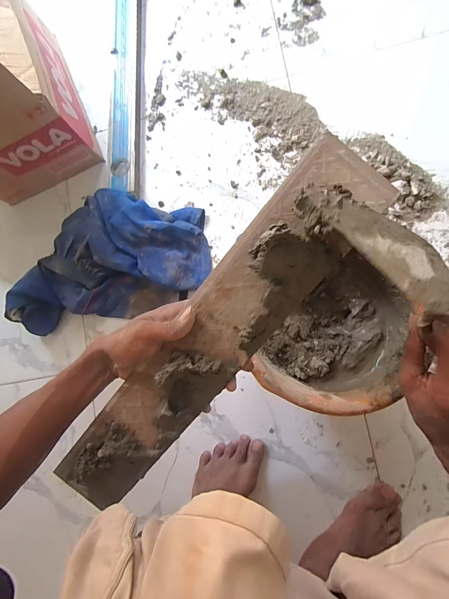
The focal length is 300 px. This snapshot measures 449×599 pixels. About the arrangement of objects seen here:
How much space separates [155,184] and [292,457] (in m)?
0.58

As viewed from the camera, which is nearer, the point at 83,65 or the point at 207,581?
the point at 207,581

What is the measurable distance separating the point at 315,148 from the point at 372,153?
35.2 centimetres

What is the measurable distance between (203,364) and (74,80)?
28.47 inches

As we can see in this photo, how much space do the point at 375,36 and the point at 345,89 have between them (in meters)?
0.11

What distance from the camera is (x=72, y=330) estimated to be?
61.0 centimetres

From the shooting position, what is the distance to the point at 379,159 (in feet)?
1.75

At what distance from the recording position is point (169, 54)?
0.62 meters

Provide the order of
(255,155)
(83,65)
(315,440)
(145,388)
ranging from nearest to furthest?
(145,388)
(315,440)
(255,155)
(83,65)

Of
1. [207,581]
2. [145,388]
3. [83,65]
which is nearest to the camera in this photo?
[207,581]

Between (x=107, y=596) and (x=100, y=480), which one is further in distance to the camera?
(x=100, y=480)

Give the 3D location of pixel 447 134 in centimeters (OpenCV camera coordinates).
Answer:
(39.2, -29.1, 52.1)

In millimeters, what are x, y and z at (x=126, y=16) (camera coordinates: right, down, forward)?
(-202, -584, 610)

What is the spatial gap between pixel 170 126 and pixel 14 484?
2.084 feet

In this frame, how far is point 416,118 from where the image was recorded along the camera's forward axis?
535mm

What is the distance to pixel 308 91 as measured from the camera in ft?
1.86

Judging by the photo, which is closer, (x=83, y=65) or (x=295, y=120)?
(x=295, y=120)

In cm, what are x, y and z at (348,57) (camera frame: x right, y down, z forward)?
(23.5, -46.0, 56.2)

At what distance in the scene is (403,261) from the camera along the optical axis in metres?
0.24

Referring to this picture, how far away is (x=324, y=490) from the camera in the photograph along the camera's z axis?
1.648 ft

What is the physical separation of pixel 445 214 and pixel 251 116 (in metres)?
0.40

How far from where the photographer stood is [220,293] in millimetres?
305

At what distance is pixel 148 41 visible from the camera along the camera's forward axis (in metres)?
0.62
